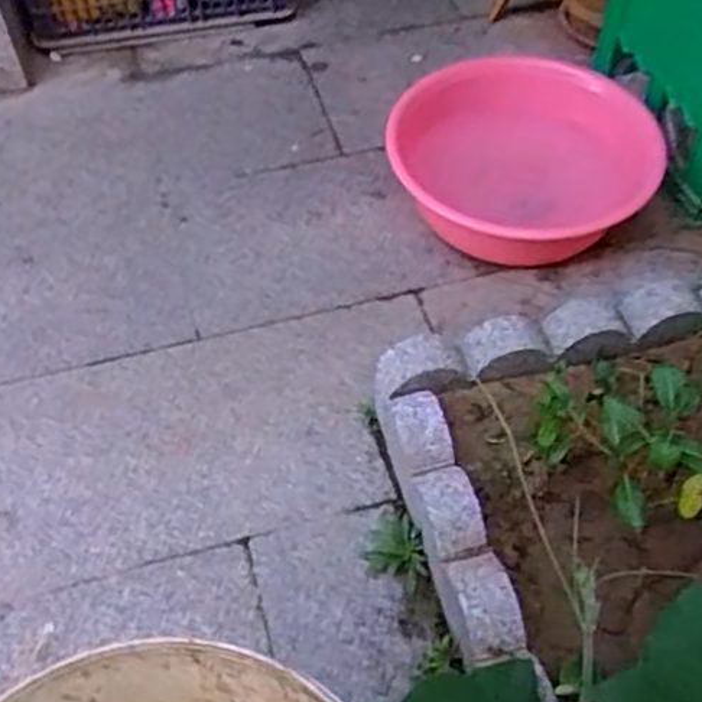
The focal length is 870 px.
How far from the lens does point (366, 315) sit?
3.981 feet

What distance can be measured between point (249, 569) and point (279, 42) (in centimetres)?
103.0

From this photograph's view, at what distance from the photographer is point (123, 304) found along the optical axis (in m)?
1.203

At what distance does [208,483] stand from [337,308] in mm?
322

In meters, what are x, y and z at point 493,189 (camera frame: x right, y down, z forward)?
(0.209, -0.237, 1.281)

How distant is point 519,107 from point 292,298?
0.452 m

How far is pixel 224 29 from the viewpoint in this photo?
5.251 ft

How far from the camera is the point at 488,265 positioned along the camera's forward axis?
1.258 metres

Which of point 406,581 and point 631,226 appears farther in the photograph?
point 631,226

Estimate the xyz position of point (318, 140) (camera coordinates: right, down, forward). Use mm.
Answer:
(-54, -346, 1430)

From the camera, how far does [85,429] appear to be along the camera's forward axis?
108.9 cm

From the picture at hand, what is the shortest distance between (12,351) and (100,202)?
0.971ft

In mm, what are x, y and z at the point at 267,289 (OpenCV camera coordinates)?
(-118, -87, 1230)

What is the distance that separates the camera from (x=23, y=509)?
1.019m

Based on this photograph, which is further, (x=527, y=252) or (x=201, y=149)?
(x=201, y=149)

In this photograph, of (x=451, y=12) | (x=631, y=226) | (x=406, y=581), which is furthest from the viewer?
(x=451, y=12)

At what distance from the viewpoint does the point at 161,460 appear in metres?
1.059

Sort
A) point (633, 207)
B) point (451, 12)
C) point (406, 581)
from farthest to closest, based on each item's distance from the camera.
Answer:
point (451, 12)
point (633, 207)
point (406, 581)

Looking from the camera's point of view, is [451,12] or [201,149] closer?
[201,149]

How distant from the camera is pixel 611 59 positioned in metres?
1.468

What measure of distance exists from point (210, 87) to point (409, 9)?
1.516ft

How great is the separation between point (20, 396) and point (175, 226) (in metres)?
0.349

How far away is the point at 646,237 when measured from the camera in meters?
1.338
